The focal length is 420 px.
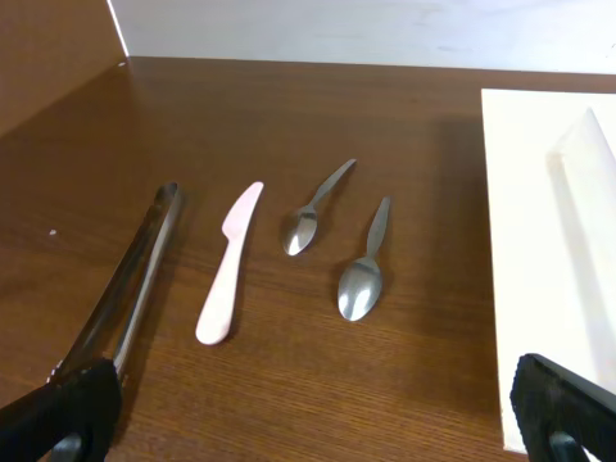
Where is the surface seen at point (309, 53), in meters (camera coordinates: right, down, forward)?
(0.003, -0.256, 0.601)

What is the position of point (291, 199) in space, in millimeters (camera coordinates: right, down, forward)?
(-14, -28, 370)

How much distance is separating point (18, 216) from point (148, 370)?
0.776ft

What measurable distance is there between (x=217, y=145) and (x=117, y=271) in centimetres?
19.1

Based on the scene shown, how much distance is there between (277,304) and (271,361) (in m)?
0.043

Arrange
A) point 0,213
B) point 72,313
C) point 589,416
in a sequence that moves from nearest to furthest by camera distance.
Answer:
point 589,416 < point 72,313 < point 0,213

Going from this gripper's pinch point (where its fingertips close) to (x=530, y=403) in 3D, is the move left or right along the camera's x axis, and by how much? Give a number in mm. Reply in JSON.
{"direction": "right", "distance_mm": 46}

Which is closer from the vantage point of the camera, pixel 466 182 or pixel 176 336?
pixel 176 336

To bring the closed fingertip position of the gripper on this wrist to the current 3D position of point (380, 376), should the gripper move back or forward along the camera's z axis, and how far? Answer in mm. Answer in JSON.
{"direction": "forward", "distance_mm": 144}

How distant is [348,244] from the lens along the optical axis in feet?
1.055

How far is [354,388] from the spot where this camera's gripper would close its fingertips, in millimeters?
153

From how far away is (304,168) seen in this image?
40.4 cm

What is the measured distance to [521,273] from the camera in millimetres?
282

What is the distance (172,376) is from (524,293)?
0.230 m

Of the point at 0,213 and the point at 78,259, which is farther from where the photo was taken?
the point at 0,213

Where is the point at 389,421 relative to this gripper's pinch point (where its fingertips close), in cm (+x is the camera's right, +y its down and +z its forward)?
(4.2, 6.8, 12.5)

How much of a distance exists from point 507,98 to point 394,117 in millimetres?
123

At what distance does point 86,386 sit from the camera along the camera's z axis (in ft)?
0.274

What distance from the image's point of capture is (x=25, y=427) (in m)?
0.067

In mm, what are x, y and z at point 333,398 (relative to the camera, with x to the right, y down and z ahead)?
(14, 94, 233)

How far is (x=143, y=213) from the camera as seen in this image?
376 millimetres

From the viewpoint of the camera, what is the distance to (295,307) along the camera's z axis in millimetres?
282

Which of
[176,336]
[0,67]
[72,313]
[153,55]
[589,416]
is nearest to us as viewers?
[589,416]

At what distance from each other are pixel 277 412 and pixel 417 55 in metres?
0.495

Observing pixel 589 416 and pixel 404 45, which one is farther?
pixel 404 45

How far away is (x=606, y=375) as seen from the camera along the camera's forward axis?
0.225 metres

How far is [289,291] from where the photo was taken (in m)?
0.292
